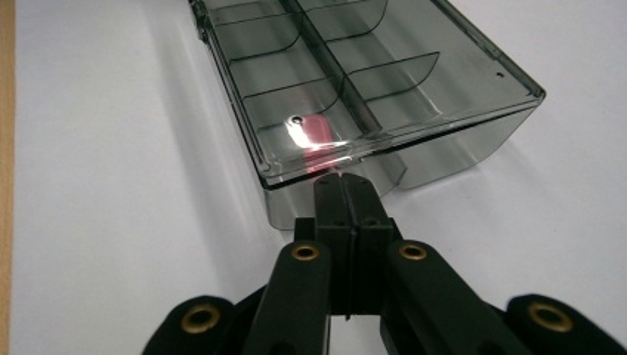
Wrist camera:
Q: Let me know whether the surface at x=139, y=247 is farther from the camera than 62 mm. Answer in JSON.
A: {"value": true}
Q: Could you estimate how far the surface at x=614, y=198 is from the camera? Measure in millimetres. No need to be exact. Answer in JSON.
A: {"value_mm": 168}
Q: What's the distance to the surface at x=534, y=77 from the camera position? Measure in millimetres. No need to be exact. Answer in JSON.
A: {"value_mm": 216}
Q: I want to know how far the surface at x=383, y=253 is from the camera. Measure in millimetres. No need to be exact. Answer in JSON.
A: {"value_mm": 76}
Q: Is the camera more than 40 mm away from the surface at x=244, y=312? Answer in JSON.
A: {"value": true}
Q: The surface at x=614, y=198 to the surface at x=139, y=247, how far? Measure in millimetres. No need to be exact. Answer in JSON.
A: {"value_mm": 237}
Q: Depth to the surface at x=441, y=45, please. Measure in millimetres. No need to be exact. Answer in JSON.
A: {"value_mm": 178}
